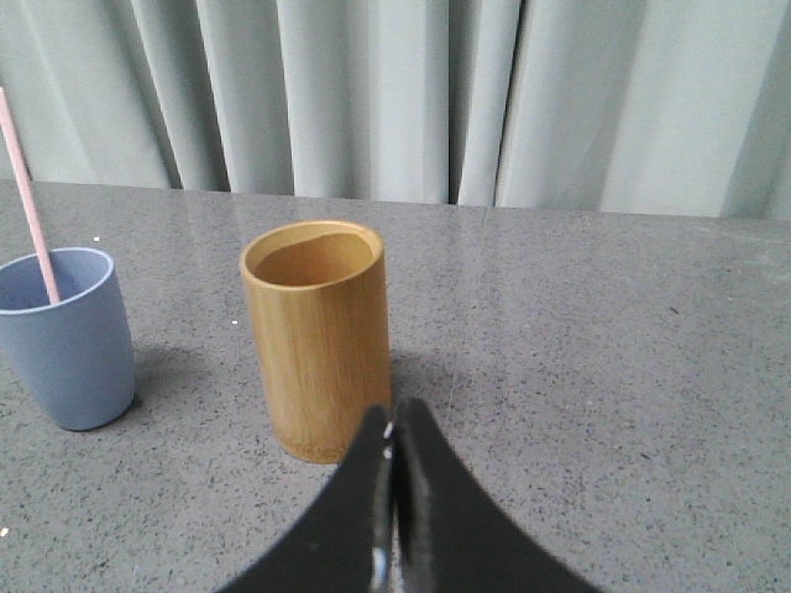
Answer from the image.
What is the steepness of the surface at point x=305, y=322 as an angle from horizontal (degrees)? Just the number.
89
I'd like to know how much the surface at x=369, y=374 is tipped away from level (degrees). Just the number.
88
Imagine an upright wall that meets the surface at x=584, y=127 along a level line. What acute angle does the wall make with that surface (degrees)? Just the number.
2
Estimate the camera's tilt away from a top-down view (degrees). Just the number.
58
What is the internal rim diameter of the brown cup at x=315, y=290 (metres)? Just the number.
0.08
